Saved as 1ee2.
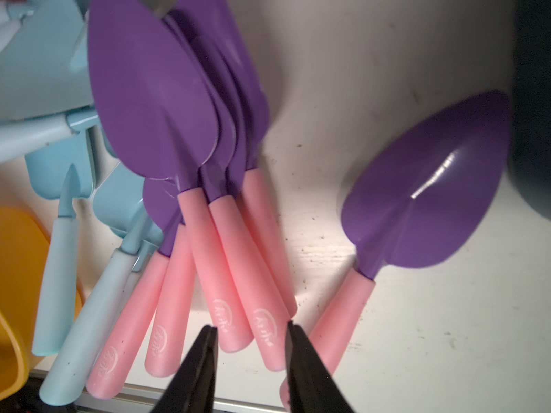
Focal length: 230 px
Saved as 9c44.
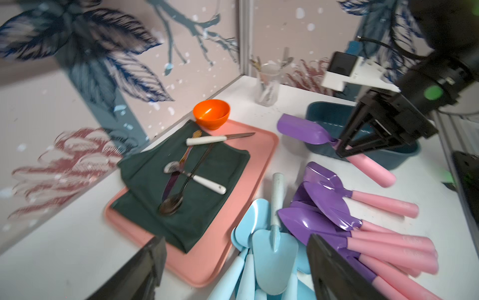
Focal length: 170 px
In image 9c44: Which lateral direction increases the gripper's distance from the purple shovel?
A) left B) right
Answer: A
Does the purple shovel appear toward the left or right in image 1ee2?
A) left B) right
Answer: B
